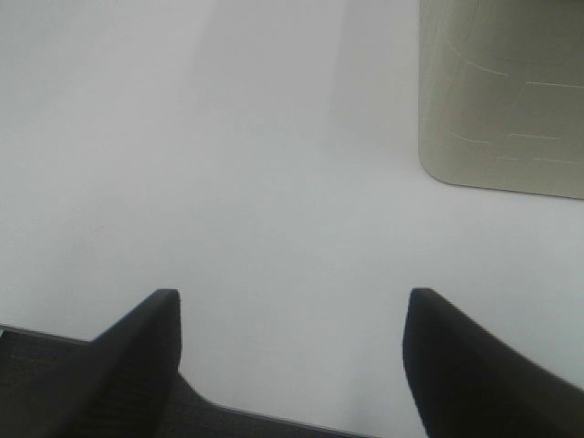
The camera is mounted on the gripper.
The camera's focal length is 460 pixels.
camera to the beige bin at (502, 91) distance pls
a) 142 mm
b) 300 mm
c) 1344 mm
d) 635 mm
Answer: b
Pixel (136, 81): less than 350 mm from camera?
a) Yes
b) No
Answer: b
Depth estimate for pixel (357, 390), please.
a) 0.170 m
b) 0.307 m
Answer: b
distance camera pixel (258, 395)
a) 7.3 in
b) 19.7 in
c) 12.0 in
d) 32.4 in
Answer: c
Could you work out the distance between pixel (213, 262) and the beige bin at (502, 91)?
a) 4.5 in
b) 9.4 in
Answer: b
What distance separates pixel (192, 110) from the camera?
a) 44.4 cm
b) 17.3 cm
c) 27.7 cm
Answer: a
